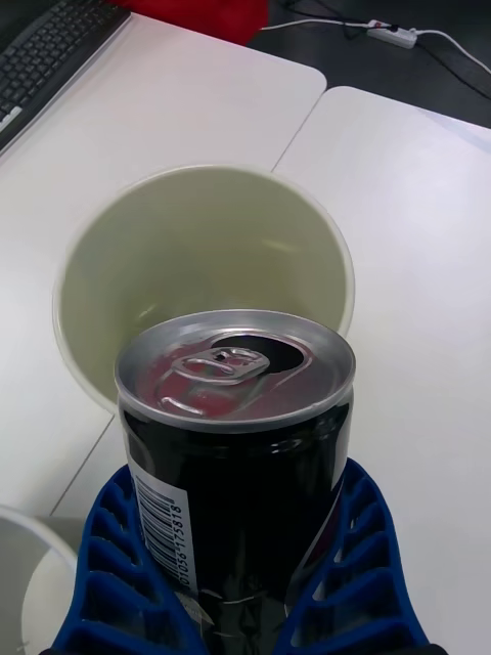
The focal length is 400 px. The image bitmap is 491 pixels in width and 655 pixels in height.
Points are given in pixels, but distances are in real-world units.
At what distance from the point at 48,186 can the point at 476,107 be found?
5.922 ft

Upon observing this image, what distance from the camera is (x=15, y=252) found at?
0.568 m

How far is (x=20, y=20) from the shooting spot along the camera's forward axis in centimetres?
71.9

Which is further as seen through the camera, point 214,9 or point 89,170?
point 214,9

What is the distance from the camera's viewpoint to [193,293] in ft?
1.474

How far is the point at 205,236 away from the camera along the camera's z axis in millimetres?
374

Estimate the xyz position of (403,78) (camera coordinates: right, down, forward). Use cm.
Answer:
(71.0, -112.0, 177.3)

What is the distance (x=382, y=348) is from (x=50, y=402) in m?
0.404

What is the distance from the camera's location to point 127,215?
321mm

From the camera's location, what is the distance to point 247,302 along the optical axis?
0.471 meters

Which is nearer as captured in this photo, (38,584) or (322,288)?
(322,288)

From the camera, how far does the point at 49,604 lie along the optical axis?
1.310 feet

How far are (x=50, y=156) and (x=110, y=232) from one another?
16.61 inches

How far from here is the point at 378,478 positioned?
427 millimetres

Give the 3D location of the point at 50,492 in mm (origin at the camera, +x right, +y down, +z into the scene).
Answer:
(-216, 182, 444)

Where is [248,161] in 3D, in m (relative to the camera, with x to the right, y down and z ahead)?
(0.006, -0.254, 0.604)

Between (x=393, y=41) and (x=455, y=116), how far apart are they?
1.732 feet

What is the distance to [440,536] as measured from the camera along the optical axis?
0.402 meters

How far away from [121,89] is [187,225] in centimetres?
47.7

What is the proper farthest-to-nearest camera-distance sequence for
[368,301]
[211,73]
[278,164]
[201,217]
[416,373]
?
[211,73]
[278,164]
[368,301]
[416,373]
[201,217]

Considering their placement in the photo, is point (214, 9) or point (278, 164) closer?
point (278, 164)

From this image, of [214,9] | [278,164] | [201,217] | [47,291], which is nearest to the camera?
[201,217]

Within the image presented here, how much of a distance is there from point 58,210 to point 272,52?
1.808m
